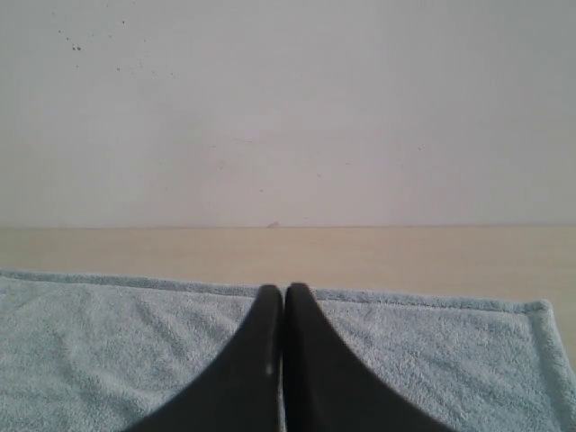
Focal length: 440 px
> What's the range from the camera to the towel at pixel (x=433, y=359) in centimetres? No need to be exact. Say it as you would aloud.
Forty-two centimetres
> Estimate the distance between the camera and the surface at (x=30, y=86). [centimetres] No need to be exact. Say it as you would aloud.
Seventy-two centimetres
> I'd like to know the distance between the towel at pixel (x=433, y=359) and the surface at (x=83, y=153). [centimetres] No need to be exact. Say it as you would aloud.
Sixty-three centimetres
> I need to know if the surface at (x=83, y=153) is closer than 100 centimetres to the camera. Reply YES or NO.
YES
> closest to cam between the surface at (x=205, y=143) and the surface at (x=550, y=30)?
The surface at (x=550, y=30)
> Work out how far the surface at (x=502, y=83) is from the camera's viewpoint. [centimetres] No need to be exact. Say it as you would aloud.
Fifty-six centimetres
